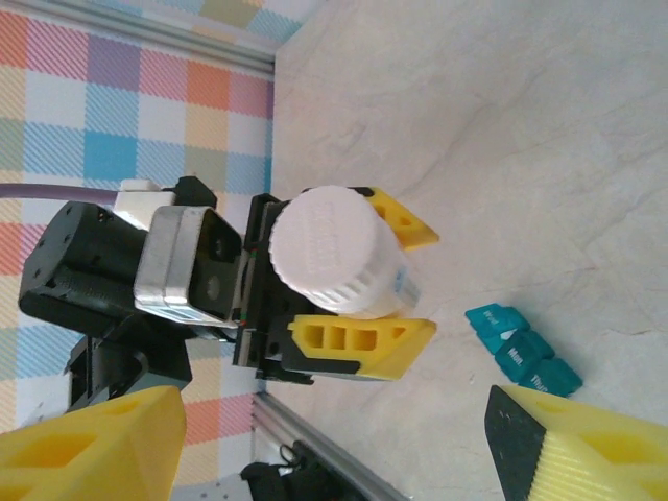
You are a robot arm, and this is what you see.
which one is more distant point column 602, row 425 or point column 271, row 399
Point column 271, row 399
What distance is point column 556, row 379 from the camera at, in inches?
12.3 in
What's nearer the camera in this picture, point column 104, row 313 or point column 197, row 75?
Point column 104, row 313
For this image, determine the depth of point column 198, row 101. (in inches)
32.9 in
What's the distance to point column 157, row 307 from the camera position, in inches?
6.1 in
Quick check: how far is point column 104, row 313 from point column 157, row 307, in inches?
3.4 in
